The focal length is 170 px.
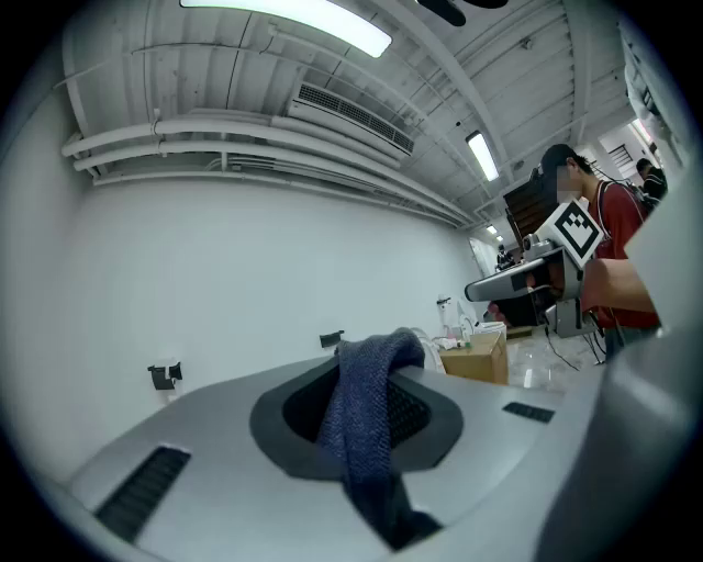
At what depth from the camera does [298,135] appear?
0.997 metres

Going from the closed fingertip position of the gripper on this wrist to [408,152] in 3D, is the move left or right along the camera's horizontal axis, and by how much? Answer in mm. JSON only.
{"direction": "right", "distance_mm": 588}

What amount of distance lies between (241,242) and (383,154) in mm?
1588

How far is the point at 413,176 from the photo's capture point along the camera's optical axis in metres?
2.294

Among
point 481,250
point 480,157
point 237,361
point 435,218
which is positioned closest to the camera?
point 237,361

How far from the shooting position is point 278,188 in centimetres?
138.1

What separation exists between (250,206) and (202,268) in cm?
62.6

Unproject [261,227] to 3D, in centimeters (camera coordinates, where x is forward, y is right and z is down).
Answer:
(118.9, -70.8, -39.4)

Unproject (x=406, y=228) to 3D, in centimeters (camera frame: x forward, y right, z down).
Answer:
(239.7, 84.1, -74.2)

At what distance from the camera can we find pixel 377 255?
5.945 feet

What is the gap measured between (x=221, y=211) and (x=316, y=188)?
0.901 m

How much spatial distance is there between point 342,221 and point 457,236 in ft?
12.022

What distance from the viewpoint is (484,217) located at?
12.048 ft

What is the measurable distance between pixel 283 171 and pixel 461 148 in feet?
7.642

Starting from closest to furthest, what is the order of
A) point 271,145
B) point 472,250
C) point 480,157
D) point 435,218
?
point 271,145 < point 480,157 < point 435,218 < point 472,250

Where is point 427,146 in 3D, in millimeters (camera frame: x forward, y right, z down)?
(1703, 986, -1700)

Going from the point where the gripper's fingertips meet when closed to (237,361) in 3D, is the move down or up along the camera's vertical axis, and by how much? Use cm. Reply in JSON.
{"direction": "down", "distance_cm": 46.2}

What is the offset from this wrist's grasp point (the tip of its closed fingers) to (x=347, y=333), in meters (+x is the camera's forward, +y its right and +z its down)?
(1.202, -0.041, 0.402)

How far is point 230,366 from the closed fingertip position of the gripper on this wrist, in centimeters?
112.1

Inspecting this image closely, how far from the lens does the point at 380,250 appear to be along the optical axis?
186.8cm

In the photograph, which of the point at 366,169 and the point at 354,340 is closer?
the point at 354,340

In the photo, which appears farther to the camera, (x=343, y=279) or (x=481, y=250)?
(x=481, y=250)

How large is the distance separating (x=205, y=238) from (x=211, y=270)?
0.815 ft

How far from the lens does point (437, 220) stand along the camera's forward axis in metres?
3.375

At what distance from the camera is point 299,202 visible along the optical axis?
57.55 inches

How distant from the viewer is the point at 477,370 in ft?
3.348

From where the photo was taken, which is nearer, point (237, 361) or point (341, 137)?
point (237, 361)
